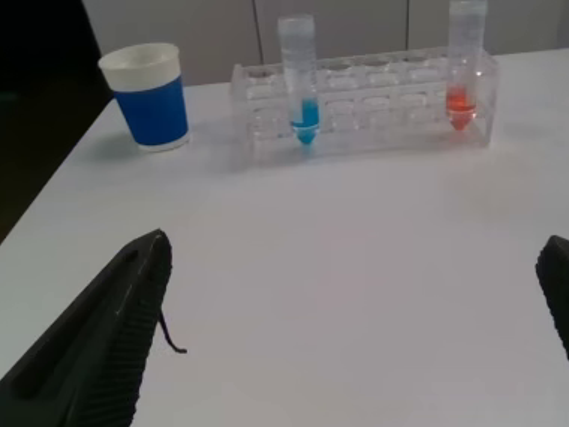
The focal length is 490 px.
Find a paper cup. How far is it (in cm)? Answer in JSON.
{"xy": [148, 113], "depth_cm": 47.6}
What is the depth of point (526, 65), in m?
0.599
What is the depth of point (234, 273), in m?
0.350
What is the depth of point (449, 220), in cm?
37.4
